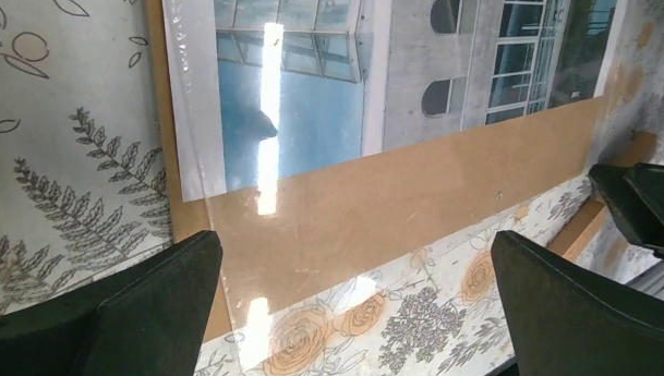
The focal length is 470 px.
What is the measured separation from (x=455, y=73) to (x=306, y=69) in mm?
83

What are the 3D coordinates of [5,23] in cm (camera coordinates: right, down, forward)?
(-7.8, -4.0, 11.7)

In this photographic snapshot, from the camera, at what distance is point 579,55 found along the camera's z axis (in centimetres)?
27.9

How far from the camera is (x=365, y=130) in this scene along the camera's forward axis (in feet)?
0.636

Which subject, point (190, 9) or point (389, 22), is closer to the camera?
point (190, 9)

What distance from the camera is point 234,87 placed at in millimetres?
153

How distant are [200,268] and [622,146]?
393 mm

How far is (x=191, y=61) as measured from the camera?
142 millimetres

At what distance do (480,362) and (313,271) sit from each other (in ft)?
0.727

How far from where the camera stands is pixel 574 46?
0.271 m

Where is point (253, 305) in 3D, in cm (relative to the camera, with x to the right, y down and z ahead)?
(-3.2, 4.8, 19.7)

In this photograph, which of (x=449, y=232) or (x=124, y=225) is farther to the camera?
(x=449, y=232)

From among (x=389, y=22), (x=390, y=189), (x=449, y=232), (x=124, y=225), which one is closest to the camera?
(x=124, y=225)

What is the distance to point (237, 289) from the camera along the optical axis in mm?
187

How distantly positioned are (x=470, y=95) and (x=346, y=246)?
96 millimetres

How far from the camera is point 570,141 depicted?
12.44 inches

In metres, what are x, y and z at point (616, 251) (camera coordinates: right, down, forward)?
(0.307, 0.069, 0.484)

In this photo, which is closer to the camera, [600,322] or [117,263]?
[600,322]

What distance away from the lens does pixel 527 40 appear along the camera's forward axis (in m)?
0.240

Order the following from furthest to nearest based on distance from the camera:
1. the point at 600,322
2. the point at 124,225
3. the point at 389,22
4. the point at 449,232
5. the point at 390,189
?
the point at 449,232 > the point at 390,189 > the point at 389,22 > the point at 124,225 > the point at 600,322

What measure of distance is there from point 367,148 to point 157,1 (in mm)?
99

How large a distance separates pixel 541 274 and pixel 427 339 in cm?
20.8

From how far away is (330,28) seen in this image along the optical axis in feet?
0.542
